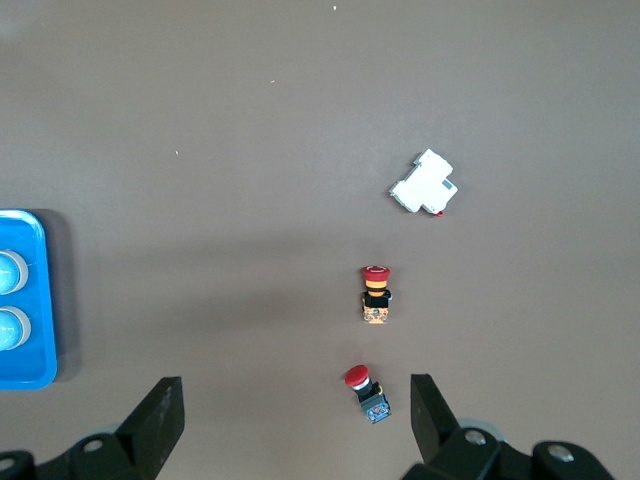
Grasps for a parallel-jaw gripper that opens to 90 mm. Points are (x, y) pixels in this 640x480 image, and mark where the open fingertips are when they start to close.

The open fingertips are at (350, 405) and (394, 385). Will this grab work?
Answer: Yes

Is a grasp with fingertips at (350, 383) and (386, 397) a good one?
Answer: No

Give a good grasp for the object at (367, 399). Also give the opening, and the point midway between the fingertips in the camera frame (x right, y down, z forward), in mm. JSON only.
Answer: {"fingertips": [[352, 400], [385, 380]], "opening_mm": 58, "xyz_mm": [69, 222, 576]}

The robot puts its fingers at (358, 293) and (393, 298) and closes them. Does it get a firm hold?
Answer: Yes

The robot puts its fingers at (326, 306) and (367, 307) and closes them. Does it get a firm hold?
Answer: No

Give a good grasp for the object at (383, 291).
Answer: [[356, 293], [396, 292]]

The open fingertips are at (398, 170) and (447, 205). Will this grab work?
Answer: Yes

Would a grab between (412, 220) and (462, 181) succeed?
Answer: Yes

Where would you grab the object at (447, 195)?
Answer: [[401, 167], [447, 207]]

